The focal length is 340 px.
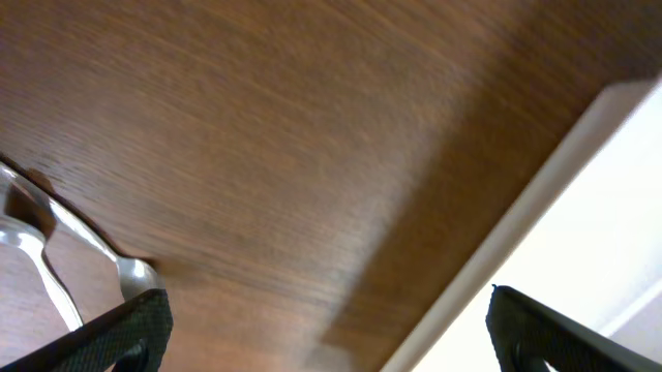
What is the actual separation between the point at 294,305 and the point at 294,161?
10.4cm

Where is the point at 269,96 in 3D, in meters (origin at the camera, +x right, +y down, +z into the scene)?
(-0.030, -0.043, 0.162)

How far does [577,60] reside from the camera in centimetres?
16.7

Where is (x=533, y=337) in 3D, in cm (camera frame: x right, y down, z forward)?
(4.6, 3.4, 7.6)

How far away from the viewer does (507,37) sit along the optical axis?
0.524 feet

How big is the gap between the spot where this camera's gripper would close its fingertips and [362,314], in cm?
15.1

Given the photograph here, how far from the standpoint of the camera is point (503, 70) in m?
0.167

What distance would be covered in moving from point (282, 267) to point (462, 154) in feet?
0.411

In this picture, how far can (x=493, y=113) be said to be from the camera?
17.6 centimetres

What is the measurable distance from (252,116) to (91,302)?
0.161 m

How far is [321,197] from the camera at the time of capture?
7.45 inches

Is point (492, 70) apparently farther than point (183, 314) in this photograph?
No

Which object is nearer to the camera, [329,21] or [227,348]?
[329,21]

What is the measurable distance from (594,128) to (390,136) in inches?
3.71

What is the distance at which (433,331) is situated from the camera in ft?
0.633

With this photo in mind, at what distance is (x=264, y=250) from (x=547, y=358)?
0.157 m

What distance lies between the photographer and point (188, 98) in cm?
15.9

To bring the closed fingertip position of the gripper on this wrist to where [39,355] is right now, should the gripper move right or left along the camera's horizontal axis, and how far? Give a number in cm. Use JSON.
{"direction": "left", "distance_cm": 5.2}

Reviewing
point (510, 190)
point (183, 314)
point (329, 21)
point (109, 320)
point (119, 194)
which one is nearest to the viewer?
point (109, 320)

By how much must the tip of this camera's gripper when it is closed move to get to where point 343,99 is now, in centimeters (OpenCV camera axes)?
(0.7, -7.7, 7.0)

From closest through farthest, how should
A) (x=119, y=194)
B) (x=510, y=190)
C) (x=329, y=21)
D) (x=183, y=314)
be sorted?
(x=329, y=21) < (x=119, y=194) < (x=510, y=190) < (x=183, y=314)

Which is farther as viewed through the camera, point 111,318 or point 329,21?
point 329,21

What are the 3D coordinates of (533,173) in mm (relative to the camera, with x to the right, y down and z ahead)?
(117, -8, 194)

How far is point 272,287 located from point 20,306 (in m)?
0.154

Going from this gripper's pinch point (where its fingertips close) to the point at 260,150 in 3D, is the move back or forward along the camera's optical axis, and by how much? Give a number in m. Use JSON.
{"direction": "forward", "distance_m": 0.078}

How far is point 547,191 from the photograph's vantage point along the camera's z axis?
6.33 inches

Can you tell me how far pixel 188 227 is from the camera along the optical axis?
191mm
